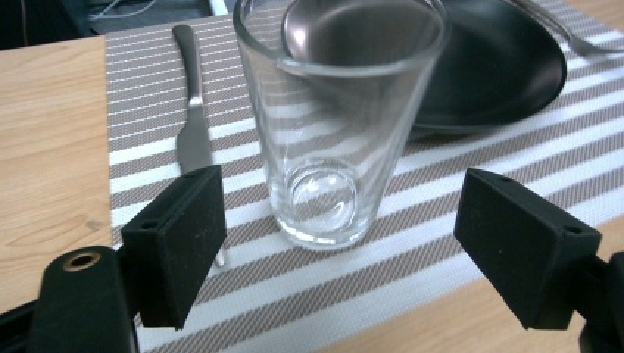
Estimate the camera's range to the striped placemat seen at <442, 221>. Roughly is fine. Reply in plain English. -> In camera coordinates, the striped placemat seen at <442, 221> has a depth of 18 centimeters.
